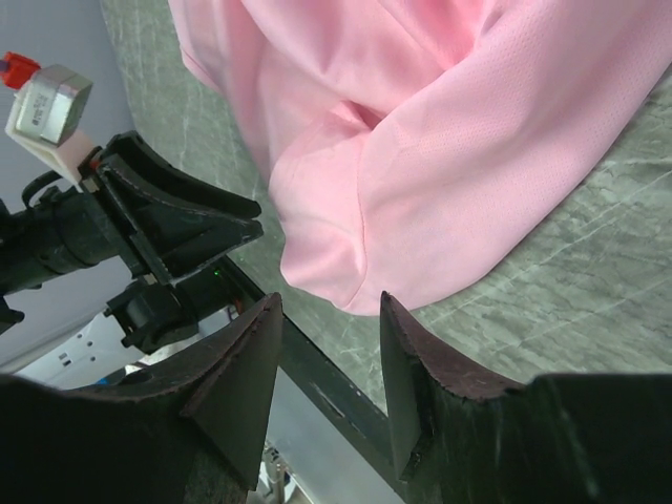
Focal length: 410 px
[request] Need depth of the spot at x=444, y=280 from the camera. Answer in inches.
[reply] 10 inches
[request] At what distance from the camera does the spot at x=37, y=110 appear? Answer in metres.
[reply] 0.24 metres
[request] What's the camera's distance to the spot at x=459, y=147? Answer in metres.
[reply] 0.18 metres
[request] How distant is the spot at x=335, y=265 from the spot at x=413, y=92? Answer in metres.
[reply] 0.14 metres
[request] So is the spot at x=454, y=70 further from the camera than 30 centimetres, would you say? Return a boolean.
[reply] false
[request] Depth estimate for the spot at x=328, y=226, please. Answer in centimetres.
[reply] 29 centimetres
